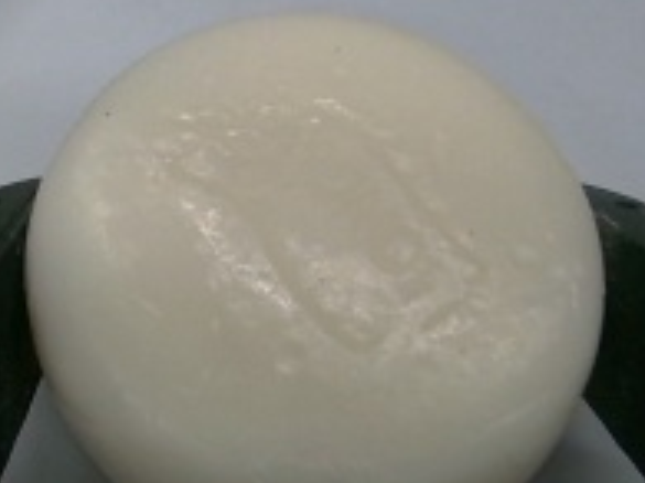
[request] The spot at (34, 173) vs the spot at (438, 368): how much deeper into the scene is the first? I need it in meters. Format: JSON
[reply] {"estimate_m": 0.051}
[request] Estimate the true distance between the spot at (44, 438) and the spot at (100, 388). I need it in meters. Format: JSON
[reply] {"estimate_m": 0.033}
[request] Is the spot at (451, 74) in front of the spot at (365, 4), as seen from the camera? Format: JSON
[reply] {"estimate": true}
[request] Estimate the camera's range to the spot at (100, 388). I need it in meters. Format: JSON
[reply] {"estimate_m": 0.065}
